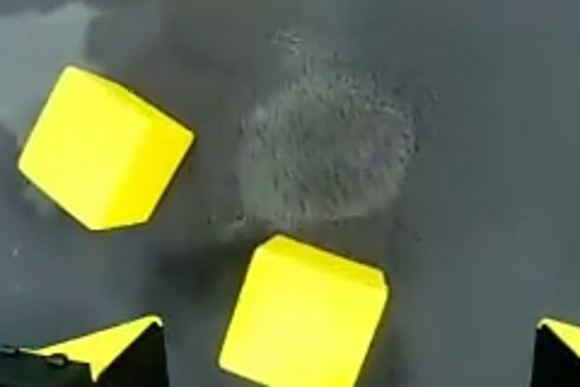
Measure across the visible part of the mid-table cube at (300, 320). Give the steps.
Real size ≈ 3.1 cm
Opposite edges: (238, 299), (370, 345)
Apparent size = √((370 - 238)² + (345 - 299)²) = 140 px
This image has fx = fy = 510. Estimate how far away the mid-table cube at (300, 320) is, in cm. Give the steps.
Depth = focal length · real size / apparent size = 510 · 3.1 / 140 = 11.3 cm
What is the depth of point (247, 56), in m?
0.14
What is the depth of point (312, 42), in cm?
14.1
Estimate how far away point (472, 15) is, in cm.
14.0
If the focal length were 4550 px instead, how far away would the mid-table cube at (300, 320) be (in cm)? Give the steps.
Depth = focal length · real size / apparent size = 4550 · 3.1 / 140 = 100.8 cm
